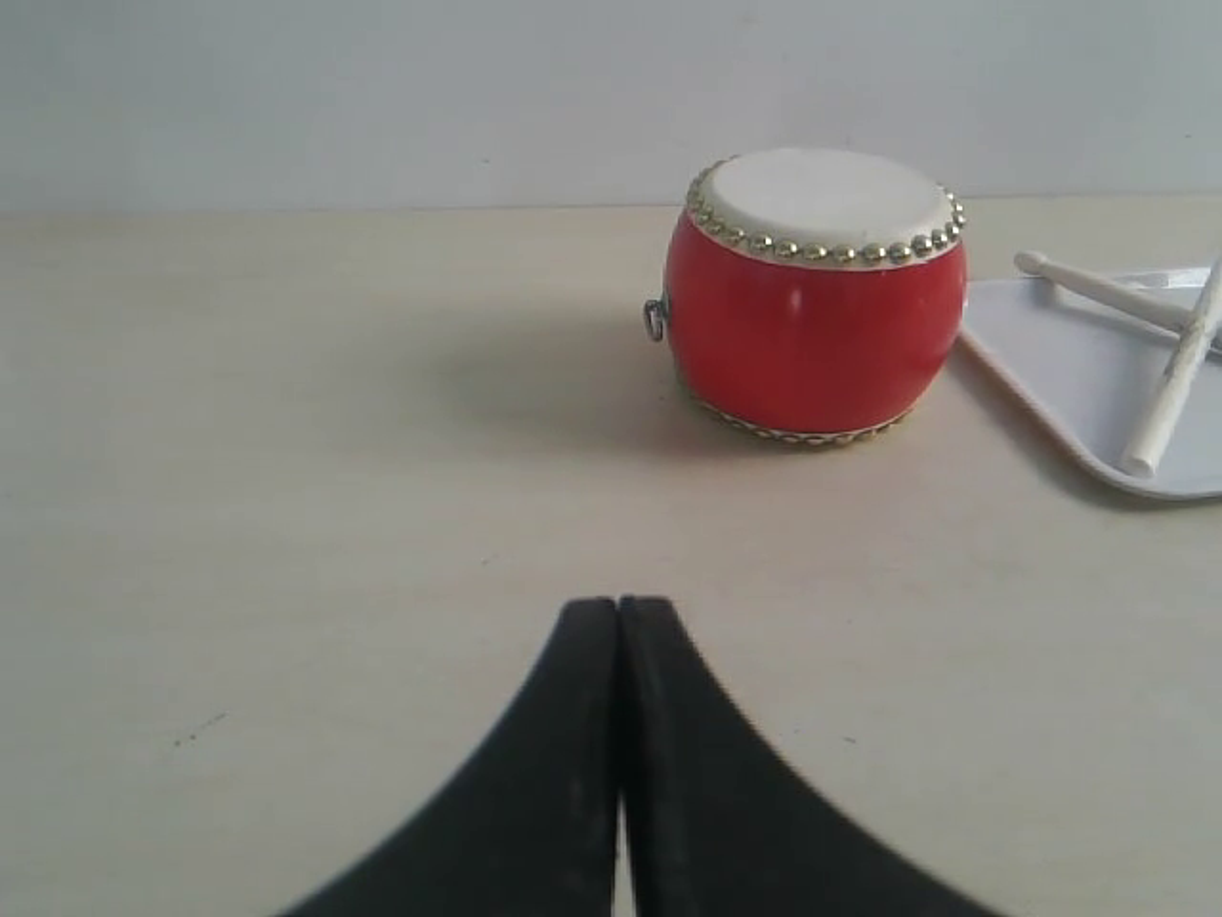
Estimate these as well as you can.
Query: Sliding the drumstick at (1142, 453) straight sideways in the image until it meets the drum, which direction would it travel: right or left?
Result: Left
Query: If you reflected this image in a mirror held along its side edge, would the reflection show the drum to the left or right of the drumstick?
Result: Right
